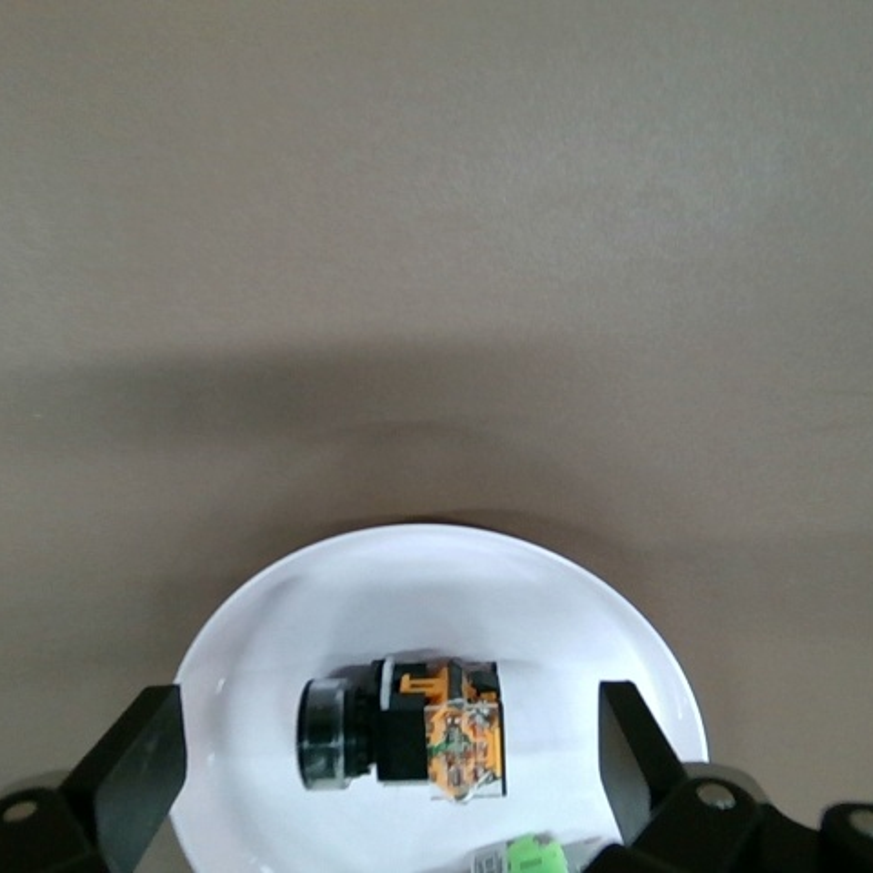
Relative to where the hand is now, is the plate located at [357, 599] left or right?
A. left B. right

A.

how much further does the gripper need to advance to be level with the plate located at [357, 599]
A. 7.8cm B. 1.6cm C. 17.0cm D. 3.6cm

A.

